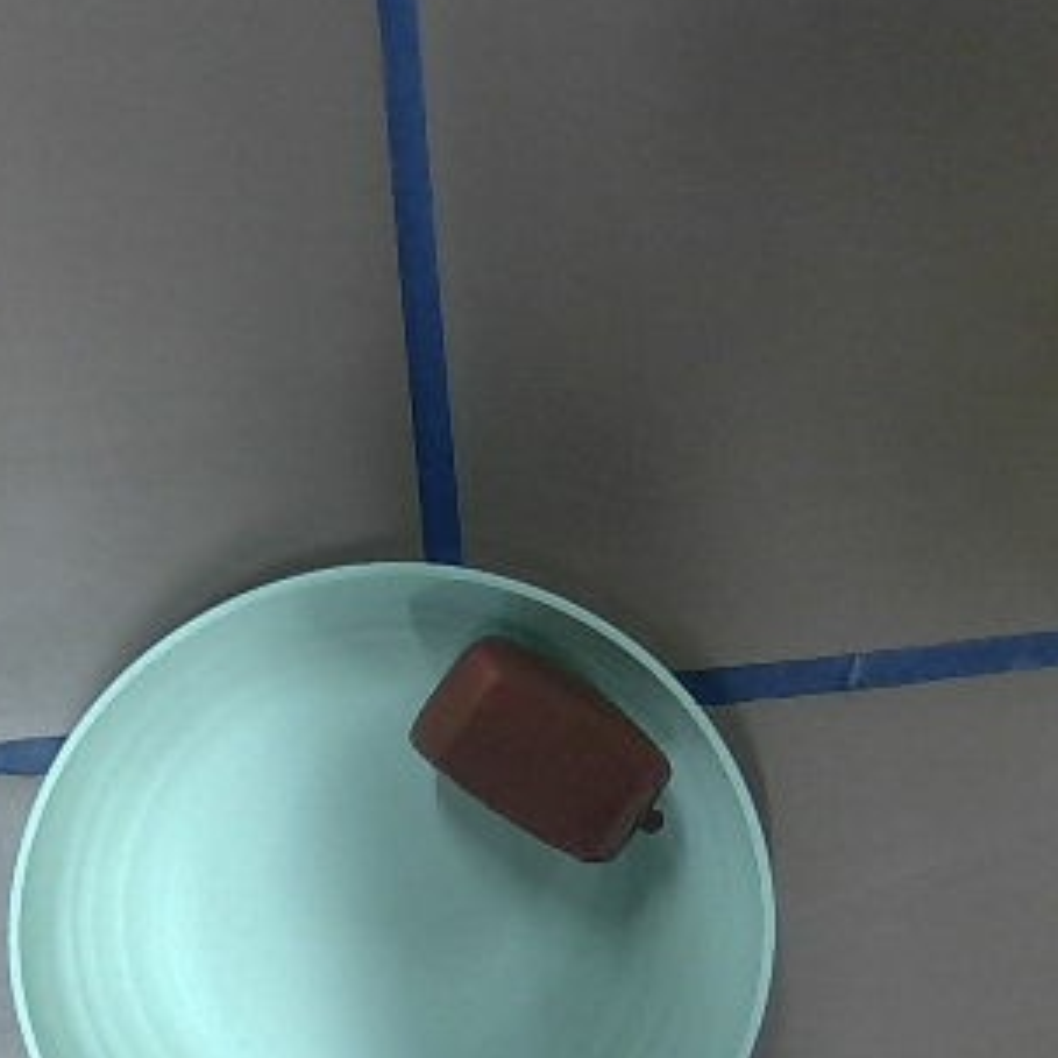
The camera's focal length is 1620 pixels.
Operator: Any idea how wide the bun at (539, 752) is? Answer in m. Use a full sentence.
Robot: Measured across, the bun at (539, 752) comes to 0.040 meters.
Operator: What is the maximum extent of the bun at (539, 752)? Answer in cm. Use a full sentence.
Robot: Measured along its longest side, the bun at (539, 752) is about 6.8 centimeters.
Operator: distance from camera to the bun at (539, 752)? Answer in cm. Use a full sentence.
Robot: The bun at (539, 752) lies at roughly 39.2 centimeters from the camera.
